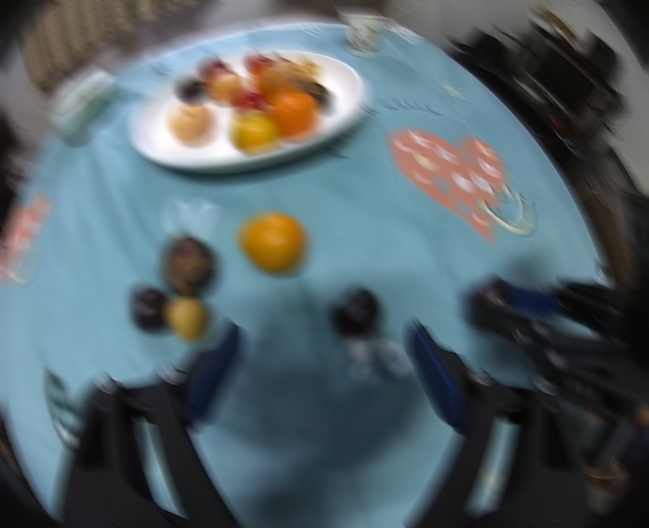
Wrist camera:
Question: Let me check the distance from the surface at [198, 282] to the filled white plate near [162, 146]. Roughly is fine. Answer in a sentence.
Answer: The estimated distance from the filled white plate near [162, 146] to the surface at [198, 282] is 6 inches.

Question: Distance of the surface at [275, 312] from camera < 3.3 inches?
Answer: No.

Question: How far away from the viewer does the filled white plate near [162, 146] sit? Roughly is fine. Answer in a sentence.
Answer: The image puts the filled white plate near [162, 146] at a depth of 7 inches.

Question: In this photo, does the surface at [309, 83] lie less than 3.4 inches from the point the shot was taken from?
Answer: No.

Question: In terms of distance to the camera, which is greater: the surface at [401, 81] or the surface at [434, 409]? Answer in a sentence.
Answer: In terms of distance to the camera, between the surface at [401, 81] and the surface at [434, 409] the larger belongs to the surface at [401, 81].

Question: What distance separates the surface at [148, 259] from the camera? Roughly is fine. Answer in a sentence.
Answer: Looking through the camera, the surface at [148, 259] is about 6 inches away.

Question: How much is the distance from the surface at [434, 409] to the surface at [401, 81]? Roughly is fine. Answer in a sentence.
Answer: The vector from the surface at [434, 409] to the surface at [401, 81] has a length of 15 inches.

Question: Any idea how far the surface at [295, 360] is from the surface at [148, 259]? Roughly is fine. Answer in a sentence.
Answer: The estimated distance from the surface at [148, 259] to the surface at [295, 360] is 5 inches.

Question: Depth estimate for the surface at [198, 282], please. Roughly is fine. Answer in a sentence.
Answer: The distance between the lens and the surface at [198, 282] is 6 inches.

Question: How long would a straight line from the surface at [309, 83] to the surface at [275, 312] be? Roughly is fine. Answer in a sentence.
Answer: The segment joining the surface at [309, 83] and the surface at [275, 312] has a length of 9 inches.

